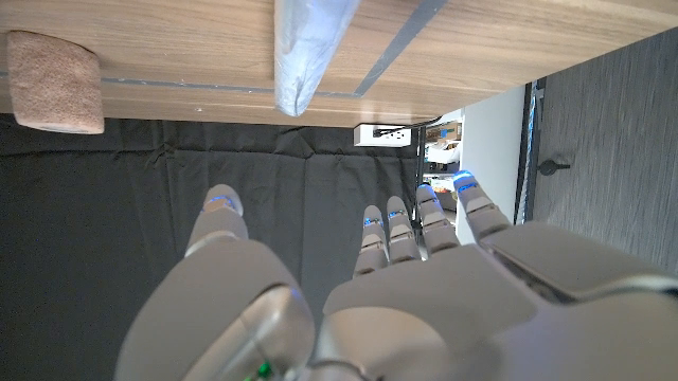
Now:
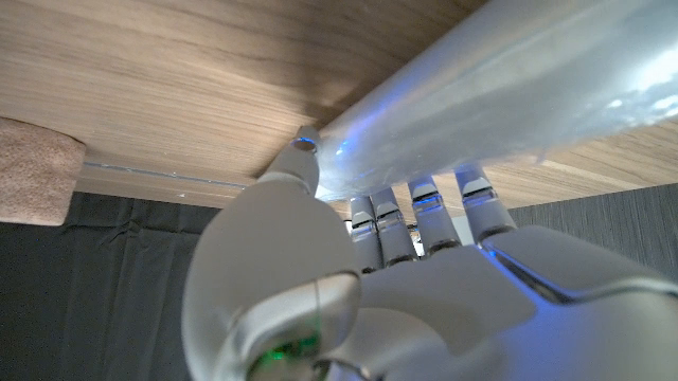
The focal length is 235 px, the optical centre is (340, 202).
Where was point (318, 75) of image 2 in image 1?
out of view
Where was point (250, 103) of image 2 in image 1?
out of view
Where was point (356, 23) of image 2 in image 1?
out of view
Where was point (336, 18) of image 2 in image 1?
out of view
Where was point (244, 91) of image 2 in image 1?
out of view
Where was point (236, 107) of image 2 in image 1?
out of view
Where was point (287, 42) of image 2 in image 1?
out of view
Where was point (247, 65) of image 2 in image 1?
out of view
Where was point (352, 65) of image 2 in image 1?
out of view
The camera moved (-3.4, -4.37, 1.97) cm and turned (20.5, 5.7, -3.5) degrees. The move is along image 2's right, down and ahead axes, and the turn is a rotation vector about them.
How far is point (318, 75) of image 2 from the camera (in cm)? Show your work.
Same point in image 1: out of view, so can't triangulate
Depth by eye ~ 9.5 cm
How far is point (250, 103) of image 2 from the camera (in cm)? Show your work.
Same point in image 1: out of view, so can't triangulate
Depth by eye ~ 11.5 cm
